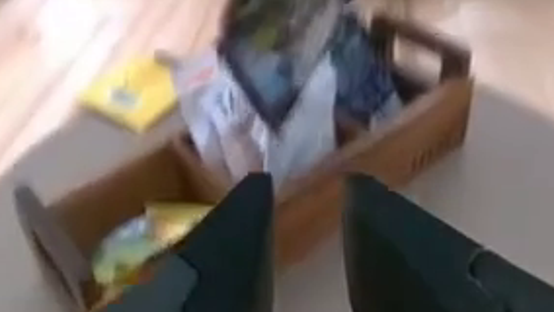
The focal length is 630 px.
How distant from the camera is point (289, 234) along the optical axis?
1.030ft

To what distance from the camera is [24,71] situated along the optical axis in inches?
18.78

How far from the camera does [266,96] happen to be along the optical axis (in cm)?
19.6

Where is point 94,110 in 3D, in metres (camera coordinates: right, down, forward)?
(-0.126, -0.032, 0.431)

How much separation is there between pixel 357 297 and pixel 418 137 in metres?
0.260

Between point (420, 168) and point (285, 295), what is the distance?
0.111 metres

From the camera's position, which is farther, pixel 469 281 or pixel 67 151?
pixel 67 151

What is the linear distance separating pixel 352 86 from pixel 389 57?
4.8 cm

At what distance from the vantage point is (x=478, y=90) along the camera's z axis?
1.413ft

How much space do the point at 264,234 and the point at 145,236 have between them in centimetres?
21.9

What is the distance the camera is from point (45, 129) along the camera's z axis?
41.9cm

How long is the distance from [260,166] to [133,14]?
0.302 m

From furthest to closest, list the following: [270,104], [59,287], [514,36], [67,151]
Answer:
[514,36] > [67,151] > [59,287] > [270,104]

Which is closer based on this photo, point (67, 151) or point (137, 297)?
point (137, 297)

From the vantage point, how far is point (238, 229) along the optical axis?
0.271 ft

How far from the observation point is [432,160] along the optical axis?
0.370 metres

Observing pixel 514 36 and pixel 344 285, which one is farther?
pixel 514 36

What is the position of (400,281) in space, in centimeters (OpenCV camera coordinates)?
(1.5, 1.5, 7.8)

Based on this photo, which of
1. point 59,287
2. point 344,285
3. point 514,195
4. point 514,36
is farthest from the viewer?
point 514,36

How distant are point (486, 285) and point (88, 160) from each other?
1.156 feet

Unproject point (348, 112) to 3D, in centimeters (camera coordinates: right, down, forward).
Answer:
(3.8, -2.4, 34.5)

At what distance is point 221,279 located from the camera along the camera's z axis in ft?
0.226

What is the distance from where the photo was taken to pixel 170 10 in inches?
21.43
